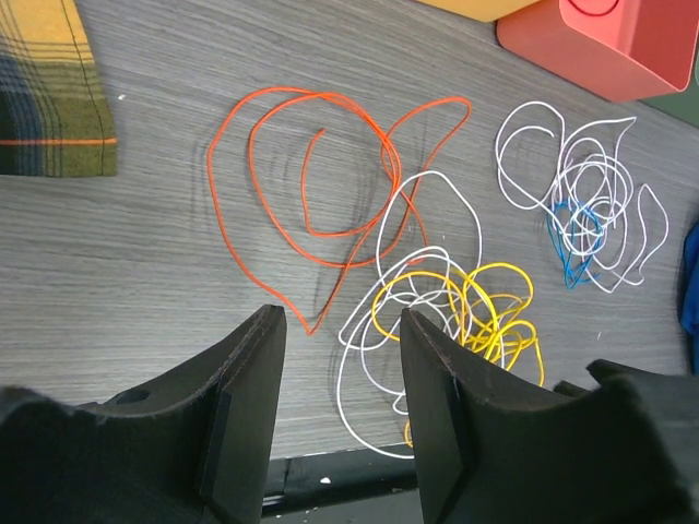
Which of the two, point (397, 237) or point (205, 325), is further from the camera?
point (397, 237)

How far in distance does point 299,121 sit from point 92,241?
5.50 inches

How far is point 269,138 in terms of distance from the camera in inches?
10.45

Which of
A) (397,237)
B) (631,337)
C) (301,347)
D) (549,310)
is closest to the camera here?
(301,347)

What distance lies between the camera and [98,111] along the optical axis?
0.682ft

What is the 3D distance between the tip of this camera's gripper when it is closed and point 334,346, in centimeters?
16.3

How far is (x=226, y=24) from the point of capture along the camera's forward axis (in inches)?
9.66

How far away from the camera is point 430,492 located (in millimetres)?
95

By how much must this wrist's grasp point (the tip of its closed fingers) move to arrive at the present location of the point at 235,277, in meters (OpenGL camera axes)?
(-0.068, 0.010, -0.118)

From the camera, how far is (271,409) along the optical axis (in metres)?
0.122

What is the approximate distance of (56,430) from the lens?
3.7cm

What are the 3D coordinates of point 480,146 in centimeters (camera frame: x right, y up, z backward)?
(10.5, 9.5, -34.7)

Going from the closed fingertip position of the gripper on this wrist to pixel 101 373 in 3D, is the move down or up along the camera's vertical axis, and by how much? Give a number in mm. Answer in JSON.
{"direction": "down", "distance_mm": 43}

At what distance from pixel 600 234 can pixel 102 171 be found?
1.423 ft

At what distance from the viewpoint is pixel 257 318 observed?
0.126 metres

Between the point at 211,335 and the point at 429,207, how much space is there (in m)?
0.184

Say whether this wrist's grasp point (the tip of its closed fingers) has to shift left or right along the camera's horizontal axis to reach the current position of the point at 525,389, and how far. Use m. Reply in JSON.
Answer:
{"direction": "right", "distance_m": 0.034}

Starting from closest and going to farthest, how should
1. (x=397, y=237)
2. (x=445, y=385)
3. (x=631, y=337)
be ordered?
(x=445, y=385) < (x=397, y=237) < (x=631, y=337)

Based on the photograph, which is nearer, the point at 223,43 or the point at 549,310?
the point at 223,43

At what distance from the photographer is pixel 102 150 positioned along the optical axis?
0.691ft

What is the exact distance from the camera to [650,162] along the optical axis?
1.530ft

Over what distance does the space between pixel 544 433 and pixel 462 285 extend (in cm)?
31.7

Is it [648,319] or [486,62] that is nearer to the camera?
[486,62]

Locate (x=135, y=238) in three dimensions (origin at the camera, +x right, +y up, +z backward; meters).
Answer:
(-0.119, 0.014, -0.238)

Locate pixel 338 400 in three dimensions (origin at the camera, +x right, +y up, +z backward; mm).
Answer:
(-9, -99, -314)

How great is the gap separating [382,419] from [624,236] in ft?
1.096

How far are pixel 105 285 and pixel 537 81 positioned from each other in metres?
0.368
